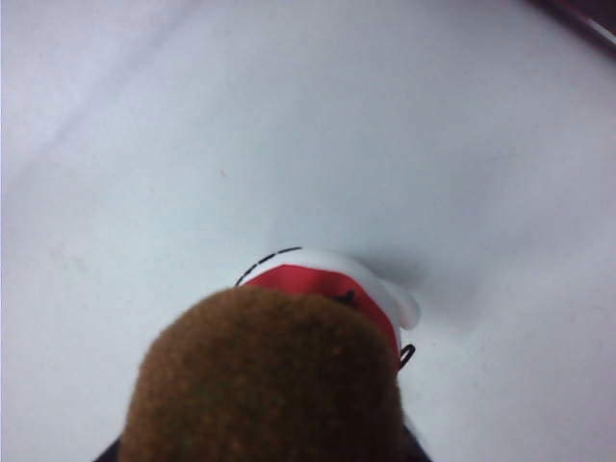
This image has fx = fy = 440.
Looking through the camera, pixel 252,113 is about 0.157 m away.
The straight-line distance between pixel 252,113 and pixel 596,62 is 0.113 m.
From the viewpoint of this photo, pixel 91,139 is 0.168 m away.
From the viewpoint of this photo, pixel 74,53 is 0.163 m away.
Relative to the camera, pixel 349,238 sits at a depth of 0.160 m.
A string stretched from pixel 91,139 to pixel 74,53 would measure 0.031 m.
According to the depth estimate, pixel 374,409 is 0.069 m from the camera.
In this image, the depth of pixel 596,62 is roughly 0.137 m.
